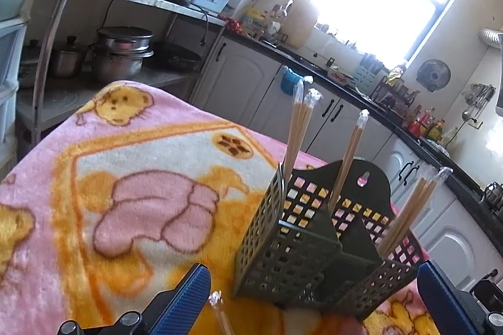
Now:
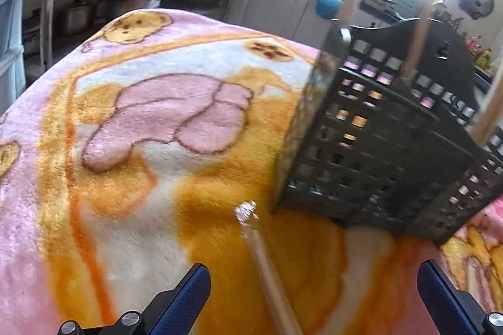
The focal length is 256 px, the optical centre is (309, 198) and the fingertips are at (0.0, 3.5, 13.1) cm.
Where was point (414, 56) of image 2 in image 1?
[339, 187]
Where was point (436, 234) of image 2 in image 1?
[357, 311]
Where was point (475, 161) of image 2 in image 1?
[378, 267]
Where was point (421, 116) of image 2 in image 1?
[332, 245]
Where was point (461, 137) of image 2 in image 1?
[369, 249]
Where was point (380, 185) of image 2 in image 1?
[308, 282]
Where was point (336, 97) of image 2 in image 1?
[275, 237]
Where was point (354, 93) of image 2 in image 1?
[286, 235]
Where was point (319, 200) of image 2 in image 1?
[265, 292]
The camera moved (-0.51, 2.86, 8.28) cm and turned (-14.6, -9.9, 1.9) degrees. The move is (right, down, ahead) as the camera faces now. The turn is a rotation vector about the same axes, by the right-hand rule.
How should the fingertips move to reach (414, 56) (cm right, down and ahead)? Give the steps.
Match in image 1: (339, 187)
Lens distortion: too large to triangulate
Depth: about 14.9 cm
Right of the camera: about 7.4 cm
Down from the camera: about -10.0 cm
Offset = (right, down, depth) - fingertips = (7.4, -10.0, 14.9) - (0.0, 3.5, 13.1) = (7.4, -13.5, 1.8) cm
Between the fingers? no
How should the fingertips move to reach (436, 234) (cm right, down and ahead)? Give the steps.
Match in image 1: (357, 311)
Lens distortion: too large to triangulate
Depth: about 21.7 cm
Right of the camera: about 11.9 cm
Down from the camera: about 3.4 cm
Offset = (right, down, depth) - fingertips = (11.9, 3.4, 21.7) - (0.0, 3.5, 13.1) = (11.9, -0.1, 8.6) cm
Between the fingers? no
